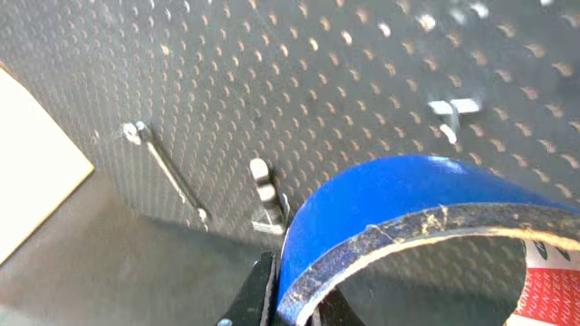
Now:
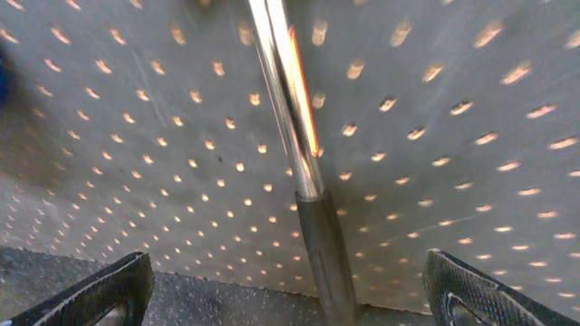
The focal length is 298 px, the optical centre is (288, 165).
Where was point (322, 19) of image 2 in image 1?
out of view
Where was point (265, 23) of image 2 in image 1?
out of view
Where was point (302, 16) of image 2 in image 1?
out of view
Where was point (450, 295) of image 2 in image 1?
on the gripper
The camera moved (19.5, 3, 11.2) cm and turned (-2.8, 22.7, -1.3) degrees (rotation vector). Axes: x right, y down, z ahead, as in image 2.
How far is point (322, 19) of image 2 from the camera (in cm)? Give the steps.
Match in image 1: out of view, so can't triangulate
Depth ≈ 9.6 cm
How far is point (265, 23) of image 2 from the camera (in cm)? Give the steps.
Match in image 1: out of view, so can't triangulate
Depth ≈ 9.6 cm
